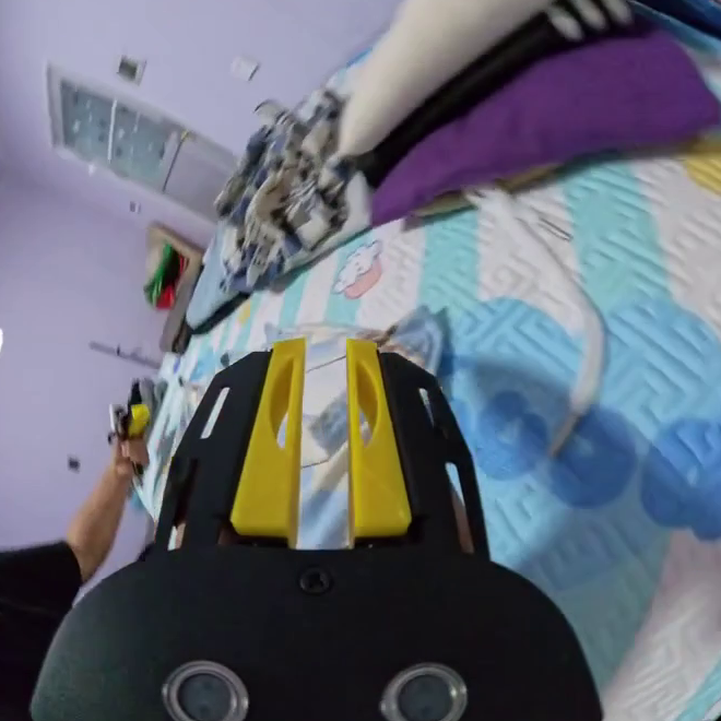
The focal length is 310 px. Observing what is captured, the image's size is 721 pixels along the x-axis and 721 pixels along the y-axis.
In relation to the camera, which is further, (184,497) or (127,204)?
(127,204)

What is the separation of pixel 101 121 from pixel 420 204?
195.7cm

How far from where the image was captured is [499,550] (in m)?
0.151

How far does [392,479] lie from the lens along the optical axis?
0.072 metres

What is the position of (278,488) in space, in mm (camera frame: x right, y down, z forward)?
(-18, 30, 66)

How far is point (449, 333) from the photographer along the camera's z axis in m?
0.233

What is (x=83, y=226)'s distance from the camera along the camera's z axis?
1765 mm

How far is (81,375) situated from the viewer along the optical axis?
73.67 inches

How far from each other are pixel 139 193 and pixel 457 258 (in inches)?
93.61

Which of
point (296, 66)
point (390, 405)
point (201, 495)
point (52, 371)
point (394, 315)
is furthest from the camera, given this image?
point (52, 371)

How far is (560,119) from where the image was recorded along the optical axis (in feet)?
0.443

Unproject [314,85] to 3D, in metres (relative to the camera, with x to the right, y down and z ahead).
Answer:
(-0.150, -1.061, 0.897)

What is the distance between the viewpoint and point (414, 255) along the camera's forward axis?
285 millimetres

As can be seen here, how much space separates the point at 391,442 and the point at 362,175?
1.116ft

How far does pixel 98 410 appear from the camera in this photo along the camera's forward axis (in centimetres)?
198.1

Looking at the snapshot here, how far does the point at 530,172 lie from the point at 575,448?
189 millimetres

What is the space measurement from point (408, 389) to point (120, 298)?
2.874 m

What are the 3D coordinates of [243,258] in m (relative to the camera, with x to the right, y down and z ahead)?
(-0.183, -0.160, 0.443)

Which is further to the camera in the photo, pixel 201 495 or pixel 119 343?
pixel 119 343

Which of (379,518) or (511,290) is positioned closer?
(379,518)

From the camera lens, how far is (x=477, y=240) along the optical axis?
234 millimetres

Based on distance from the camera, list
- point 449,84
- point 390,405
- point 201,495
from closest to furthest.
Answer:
1. point 201,495
2. point 390,405
3. point 449,84

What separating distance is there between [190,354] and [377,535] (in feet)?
3.029
